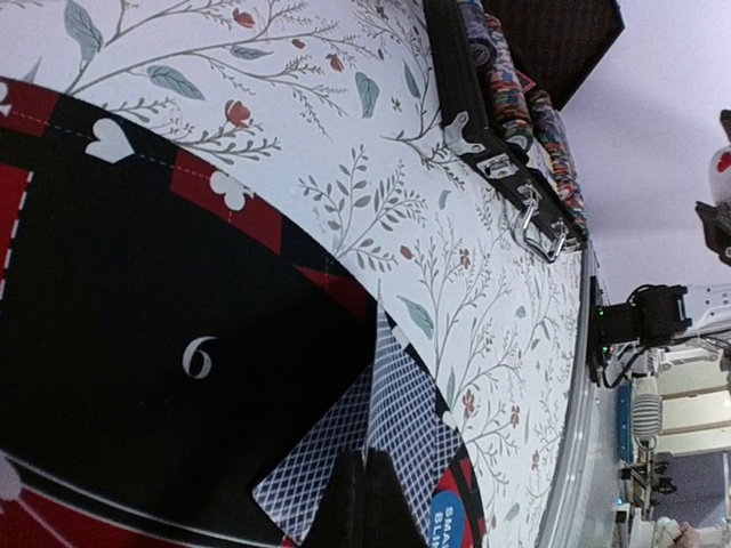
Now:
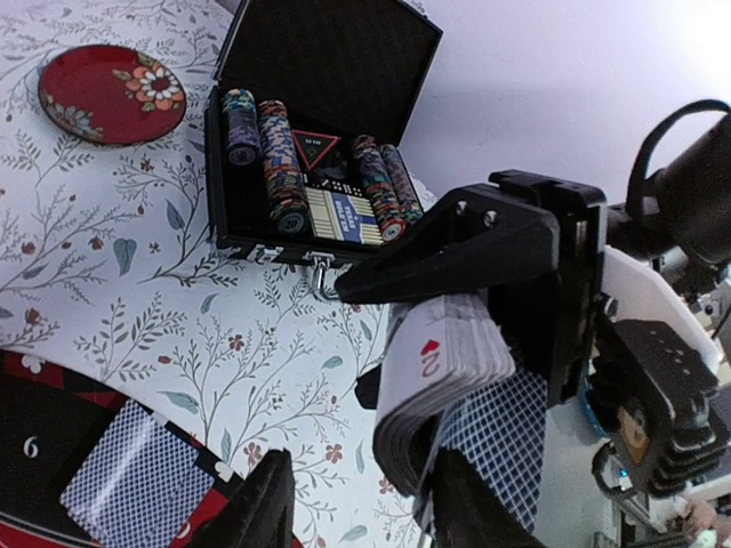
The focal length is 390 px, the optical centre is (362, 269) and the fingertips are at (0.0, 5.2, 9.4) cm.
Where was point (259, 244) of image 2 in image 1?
[505, 154]
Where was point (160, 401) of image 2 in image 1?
[399, 310]
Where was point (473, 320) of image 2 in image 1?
out of view
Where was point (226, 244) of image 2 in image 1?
[476, 138]
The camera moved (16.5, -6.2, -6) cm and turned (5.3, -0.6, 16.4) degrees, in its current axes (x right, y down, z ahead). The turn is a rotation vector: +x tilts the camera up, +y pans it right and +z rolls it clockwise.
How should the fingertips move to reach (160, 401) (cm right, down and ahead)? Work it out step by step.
Same point in image 1: (399, 310)
Lens distortion: too large to triangulate
Depth ≈ 23.3 cm
Right of the camera ≈ -13.9 cm
Down from the camera ≈ 9.1 cm
Offset = (right, down, depth) − fingertips = (-13.9, 9.1, 23.3) − (0.0, 5.2, 9.4) = (-13.9, 3.9, 13.9) cm
Would closing now pinch that exact spot? no
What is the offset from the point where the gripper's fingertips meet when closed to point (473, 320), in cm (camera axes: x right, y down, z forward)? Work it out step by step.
Same point in image 1: out of view, so can't triangulate
Depth ≈ 11.1 cm
Right of the camera = (x − centre x) × depth ÷ focal length = (473 − 362) × 11.1 ÷ 390 = 3.2 cm
Down from the camera = (y − centre y) × depth ÷ focal length = (320 − 269) × 11.1 ÷ 390 = 1.5 cm
Offset = (right, down, depth) − fingertips = (3.2, 1.5, 11.1) − (0.0, 5.2, 9.4) = (3.2, -3.7, 1.7) cm
Would closing now pinch that exact spot? no
